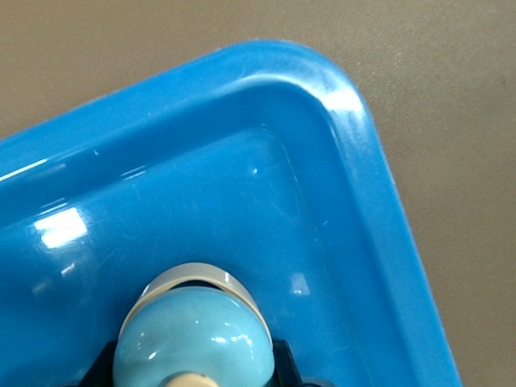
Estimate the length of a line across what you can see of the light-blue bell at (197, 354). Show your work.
Real size ~ 5.3 cm
Endpoints: (115, 354), (273, 354)
Size in pixels = 273 - 115 = 158 px
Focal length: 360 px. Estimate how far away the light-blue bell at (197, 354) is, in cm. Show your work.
Distance from the camera = focal length * real size / size in pixels = 360 * 5.3 / 158 = 12.1 cm
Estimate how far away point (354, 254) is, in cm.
13.4
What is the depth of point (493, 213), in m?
0.15
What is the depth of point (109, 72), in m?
0.15
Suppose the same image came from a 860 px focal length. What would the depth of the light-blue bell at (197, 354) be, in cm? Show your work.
Distance from the camera = focal length * real size / size in pixels = 860 * 5.3 / 158 = 28.8 cm
